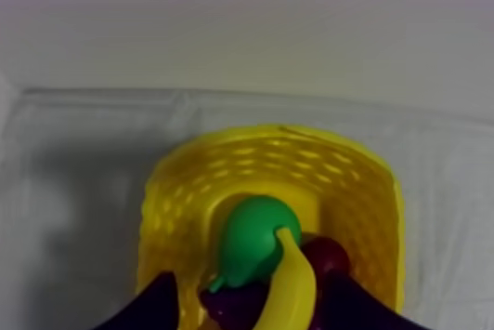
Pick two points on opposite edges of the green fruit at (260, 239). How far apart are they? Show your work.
Actual size ≈ 7.6 cm
Edges: (251, 280), (271, 197)
Apparent size = √((271 − 251)² + (280 − 197)²) = 85 px
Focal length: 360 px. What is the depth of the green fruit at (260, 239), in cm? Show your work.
Distance = focal length × actual size ÷ apparent size = 360 × 7.6 ÷ 85 = 32.2 cm
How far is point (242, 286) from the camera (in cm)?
31.4
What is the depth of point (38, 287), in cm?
36.5
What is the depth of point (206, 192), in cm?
33.2
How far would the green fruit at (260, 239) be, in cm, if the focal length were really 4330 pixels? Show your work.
Distance = focal length × actual size ÷ apparent size = 4330 × 7.6 ÷ 85 = 387.2 cm
